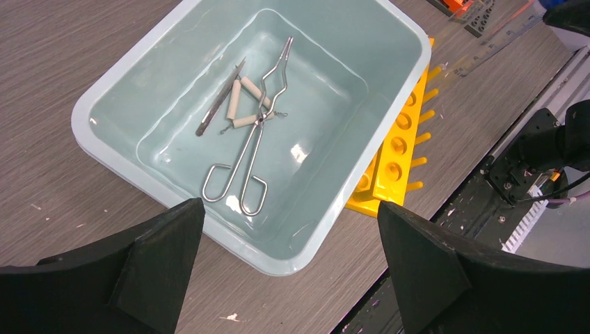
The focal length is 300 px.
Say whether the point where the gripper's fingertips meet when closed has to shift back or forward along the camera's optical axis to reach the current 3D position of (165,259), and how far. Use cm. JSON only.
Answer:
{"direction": "back", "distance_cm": 4.4}

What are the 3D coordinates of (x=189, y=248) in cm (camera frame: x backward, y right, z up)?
(-12.9, -4.5, -3.5)

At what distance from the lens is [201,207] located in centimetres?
14.5

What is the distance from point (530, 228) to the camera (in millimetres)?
482

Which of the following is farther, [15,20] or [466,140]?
[466,140]

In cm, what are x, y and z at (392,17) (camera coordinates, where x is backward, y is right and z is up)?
(-31.3, 10.2, 15.7)

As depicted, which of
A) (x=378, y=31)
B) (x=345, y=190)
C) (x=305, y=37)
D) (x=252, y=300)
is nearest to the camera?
(x=345, y=190)

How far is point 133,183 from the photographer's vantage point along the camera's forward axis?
0.719 feet

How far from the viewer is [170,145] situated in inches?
14.32

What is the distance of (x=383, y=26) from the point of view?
0.326 meters

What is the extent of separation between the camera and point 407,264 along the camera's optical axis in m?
0.110

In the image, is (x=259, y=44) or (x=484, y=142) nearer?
(x=259, y=44)

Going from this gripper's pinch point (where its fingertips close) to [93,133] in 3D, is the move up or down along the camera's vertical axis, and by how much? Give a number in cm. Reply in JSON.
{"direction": "up", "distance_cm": 4.3}

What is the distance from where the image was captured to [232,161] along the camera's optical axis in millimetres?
379

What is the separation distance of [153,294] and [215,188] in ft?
0.907

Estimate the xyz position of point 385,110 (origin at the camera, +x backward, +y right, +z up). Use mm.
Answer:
(-290, 88, 55)

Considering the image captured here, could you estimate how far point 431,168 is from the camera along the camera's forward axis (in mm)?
459

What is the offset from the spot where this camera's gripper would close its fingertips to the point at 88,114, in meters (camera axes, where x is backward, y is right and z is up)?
(-0.068, -0.148, 0.057)

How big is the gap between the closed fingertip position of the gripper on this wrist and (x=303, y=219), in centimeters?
14.5

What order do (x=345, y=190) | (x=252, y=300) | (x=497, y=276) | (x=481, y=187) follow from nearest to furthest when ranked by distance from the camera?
(x=497, y=276) < (x=345, y=190) < (x=252, y=300) < (x=481, y=187)

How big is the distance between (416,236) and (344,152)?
228mm

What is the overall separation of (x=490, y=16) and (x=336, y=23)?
0.389 m

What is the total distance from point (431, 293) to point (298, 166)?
12.36 inches

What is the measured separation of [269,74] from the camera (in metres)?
0.416

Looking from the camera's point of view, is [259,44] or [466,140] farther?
[466,140]

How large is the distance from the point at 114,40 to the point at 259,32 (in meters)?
0.185

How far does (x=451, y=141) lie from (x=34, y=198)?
0.560m
